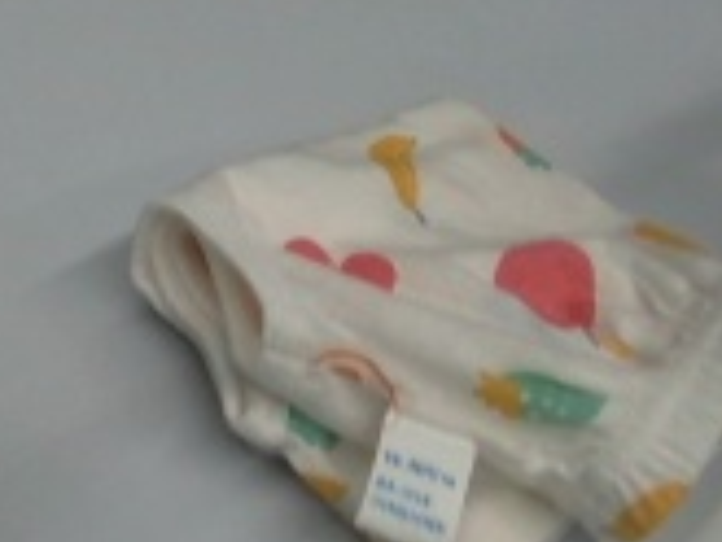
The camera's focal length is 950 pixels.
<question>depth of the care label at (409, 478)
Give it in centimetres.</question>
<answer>Maybe 20.1 centimetres.</answer>
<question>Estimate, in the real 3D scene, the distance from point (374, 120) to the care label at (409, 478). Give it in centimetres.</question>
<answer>Roughly 17.4 centimetres in a straight line.</answer>
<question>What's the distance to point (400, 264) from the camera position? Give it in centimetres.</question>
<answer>The camera is 25.8 centimetres from point (400, 264).</answer>
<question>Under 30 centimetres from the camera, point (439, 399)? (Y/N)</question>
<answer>Y</answer>
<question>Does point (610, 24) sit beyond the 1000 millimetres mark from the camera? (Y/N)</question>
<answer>N</answer>
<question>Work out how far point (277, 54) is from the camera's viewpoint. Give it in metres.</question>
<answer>Point (277, 54) sits about 0.360 metres away.</answer>
